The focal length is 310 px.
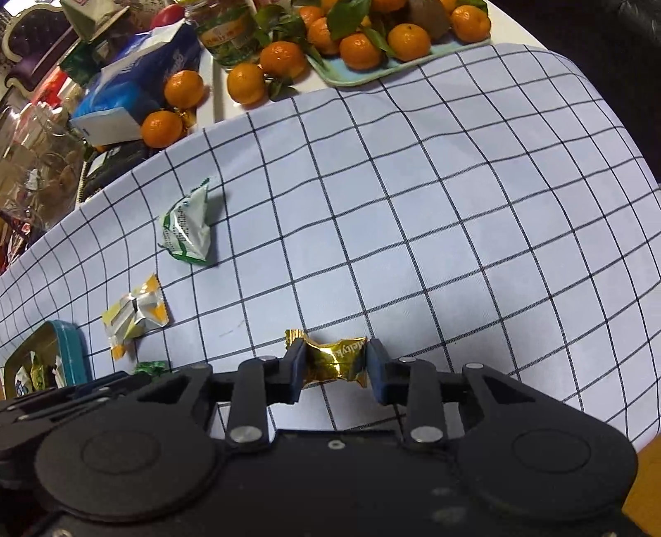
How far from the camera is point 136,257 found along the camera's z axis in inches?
10.08

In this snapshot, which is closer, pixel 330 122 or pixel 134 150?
pixel 330 122

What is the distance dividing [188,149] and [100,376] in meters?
0.246

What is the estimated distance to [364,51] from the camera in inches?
8.80

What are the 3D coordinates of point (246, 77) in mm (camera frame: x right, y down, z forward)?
(-86, -182, 237)

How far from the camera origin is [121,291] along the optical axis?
0.825 ft

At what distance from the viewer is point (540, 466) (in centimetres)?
3.9

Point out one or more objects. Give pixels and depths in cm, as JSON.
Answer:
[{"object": "gold candy", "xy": [335, 362], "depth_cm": 13.1}]

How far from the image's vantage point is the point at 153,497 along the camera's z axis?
0.108 ft

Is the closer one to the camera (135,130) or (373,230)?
(373,230)

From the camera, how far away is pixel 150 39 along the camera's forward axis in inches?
9.56

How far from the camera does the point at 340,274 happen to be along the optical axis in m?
0.209

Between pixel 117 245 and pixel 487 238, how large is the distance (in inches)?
13.39

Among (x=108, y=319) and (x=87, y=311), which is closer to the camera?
(x=108, y=319)

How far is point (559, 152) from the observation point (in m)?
0.194

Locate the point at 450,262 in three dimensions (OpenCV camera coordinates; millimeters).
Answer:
(74, -7, 195)

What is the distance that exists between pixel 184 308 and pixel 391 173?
195 mm

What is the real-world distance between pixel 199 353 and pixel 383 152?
211 millimetres
